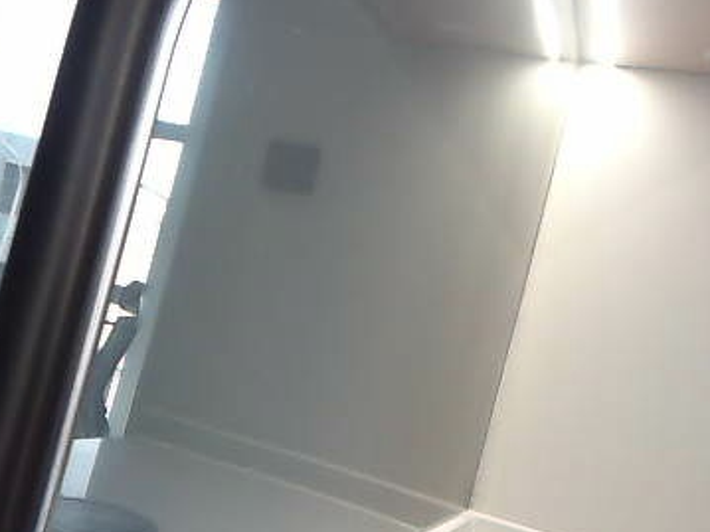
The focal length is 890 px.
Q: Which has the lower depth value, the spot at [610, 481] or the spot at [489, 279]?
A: The spot at [489, 279].
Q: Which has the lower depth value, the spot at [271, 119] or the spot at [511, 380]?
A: The spot at [271, 119].
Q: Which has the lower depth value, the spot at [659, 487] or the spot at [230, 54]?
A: The spot at [230, 54].
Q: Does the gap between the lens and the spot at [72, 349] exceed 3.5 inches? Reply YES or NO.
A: YES.
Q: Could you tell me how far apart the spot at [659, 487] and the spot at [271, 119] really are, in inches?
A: 38.7 inches.
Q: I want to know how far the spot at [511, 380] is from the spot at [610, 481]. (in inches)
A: 7.7 inches.
